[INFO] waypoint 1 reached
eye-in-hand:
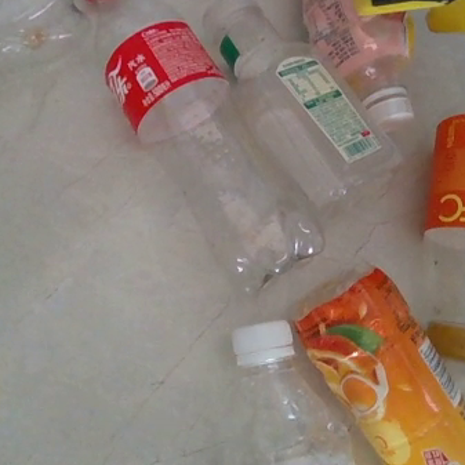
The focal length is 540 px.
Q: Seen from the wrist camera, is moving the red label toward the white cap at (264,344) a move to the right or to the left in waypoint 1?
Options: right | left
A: right
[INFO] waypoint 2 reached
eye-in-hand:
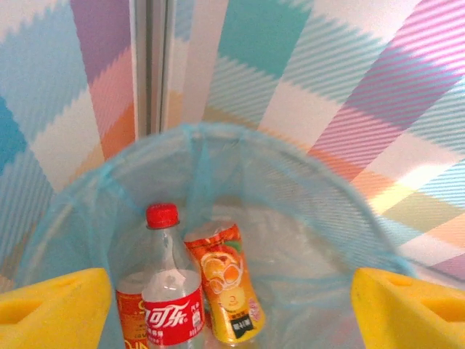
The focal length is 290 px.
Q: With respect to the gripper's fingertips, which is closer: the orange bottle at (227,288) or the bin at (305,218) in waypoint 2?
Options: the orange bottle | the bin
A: the bin
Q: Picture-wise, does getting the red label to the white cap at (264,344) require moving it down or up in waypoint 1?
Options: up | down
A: down
